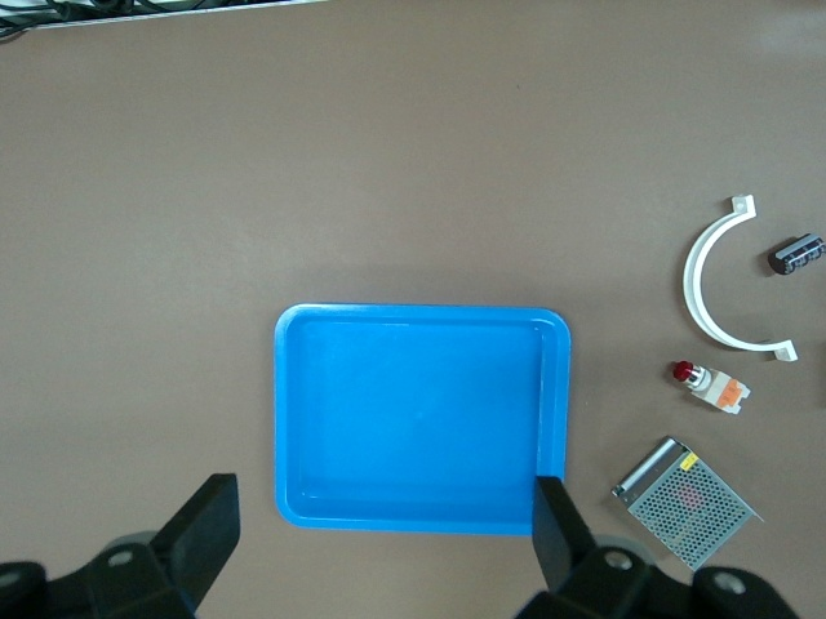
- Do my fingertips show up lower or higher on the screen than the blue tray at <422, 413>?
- In the picture, the fingertips appear lower than the blue tray at <422, 413>.
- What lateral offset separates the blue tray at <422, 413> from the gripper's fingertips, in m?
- I'd say 0.016 m to the right.
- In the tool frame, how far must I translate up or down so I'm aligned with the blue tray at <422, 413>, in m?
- Move the gripper 0.093 m down.
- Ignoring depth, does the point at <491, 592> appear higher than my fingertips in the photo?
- No.
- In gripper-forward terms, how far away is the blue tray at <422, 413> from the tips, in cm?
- Approximately 42.7 cm.
